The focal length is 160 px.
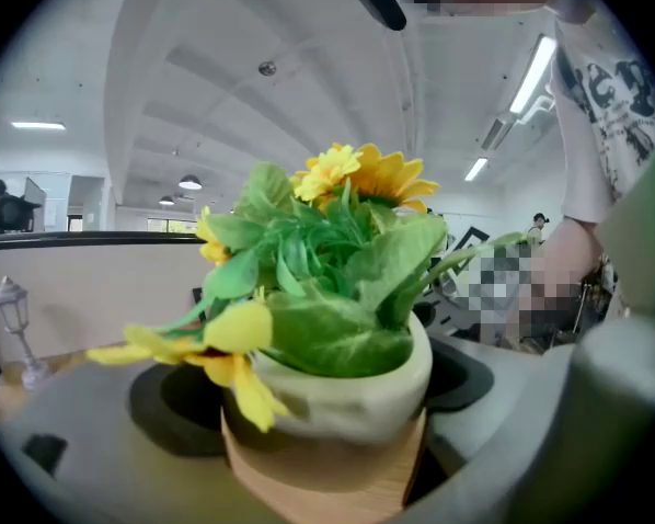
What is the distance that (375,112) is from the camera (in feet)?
8.050

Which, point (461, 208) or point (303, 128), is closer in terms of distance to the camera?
point (303, 128)

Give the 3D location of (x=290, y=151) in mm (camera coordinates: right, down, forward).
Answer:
(-973, -2981, 3875)

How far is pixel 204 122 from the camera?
2.221 m

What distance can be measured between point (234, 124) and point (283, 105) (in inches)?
44.76

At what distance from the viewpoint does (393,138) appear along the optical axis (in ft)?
10.443

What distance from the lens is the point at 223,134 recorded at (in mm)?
2745

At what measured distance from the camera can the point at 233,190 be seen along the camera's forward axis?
5.340 m

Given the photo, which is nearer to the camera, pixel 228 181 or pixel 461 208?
pixel 461 208

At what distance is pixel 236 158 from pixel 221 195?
2.200m

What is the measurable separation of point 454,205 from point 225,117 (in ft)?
20.476

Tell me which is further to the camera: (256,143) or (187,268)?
(256,143)

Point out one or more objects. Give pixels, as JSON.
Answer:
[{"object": "potted plant", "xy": [330, 339]}]

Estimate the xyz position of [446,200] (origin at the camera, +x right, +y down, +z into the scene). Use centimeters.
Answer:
(372.8, -189.5, 435.8)

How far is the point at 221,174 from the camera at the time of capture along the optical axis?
4.292 m

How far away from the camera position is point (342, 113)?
2551 millimetres

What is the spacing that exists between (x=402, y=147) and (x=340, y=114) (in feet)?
6.097

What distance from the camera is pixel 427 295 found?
0.690 ft
